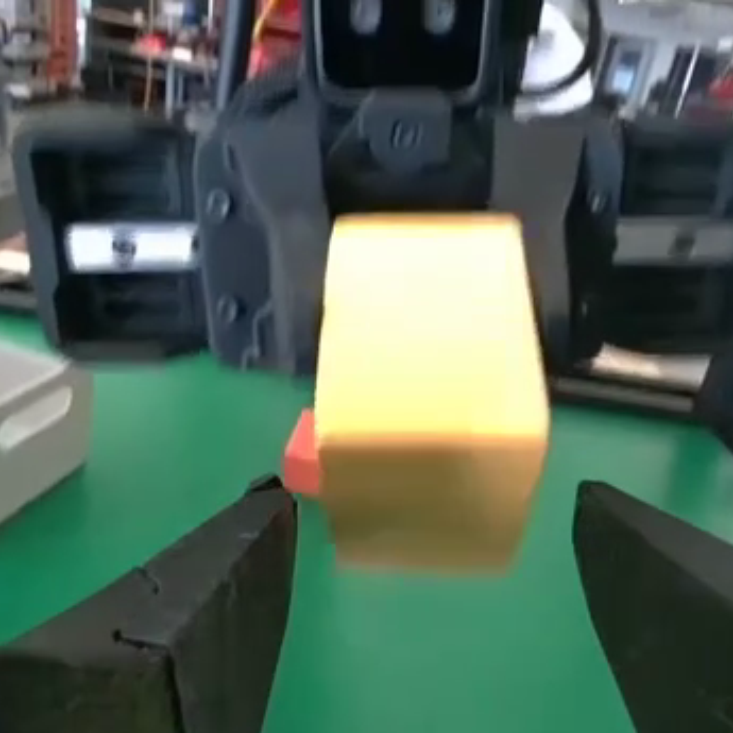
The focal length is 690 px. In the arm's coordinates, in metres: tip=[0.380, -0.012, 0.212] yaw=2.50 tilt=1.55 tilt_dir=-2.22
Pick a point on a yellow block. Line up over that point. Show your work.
Yellow block: at (428, 402)
Where the gripper would land: (439, 508)
Offset right in the image: about -0.005 m
Offset up in the image: about -0.003 m
Image right, in the arm's axes = (cos(yaw), sin(yaw)) = (cos(2.50), sin(2.50)) = (-0.801, 0.598)
Image up, in the arm's axes = (-sin(yaw), cos(yaw)) = (-0.598, -0.801)
Move = offset right * image right + offset up * image up = -0.005 * (-0.801, 0.598) + (-0.003) * (-0.598, -0.801) = (0.006, -0.001) m
New position = tip + move = (0.380, -0.012) + (0.006, -0.001) = (0.386, -0.013) m
Distance to move = sqrt(0.006^2 + (-0.001)^2) = 0.006 m
Lined up before moving (within 0.02 m)? 0.006 < 0.02, so yes
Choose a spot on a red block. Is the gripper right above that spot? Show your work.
Red block: at (300, 449)
Where the gripper would land: (439, 508)
Offset right in the image: about -0.034 m
Offset up in the image: about 0.311 m
Image right, in the arm's axes = (cos(yaw), sin(yaw)) = (cos(2.50), sin(2.50)) = (-0.801, 0.598)
Image up, in the arm's axes = (-sin(yaw), cos(yaw)) = (-0.598, -0.801)
Move = offset right * image right + offset up * image up = -0.034 * (-0.801, 0.598) + 0.311 * (-0.598, -0.801) = (-0.159, -0.269) m
New position = tip + move = (0.380, -0.012) + (-0.159, -0.269) = (0.221, -0.281) m
Distance to move = sqrt((-0.159)^2 + (-0.269)^2) = 0.312 m
Lined up (within 0.02 m)? 0.312 >= 0.02, so no
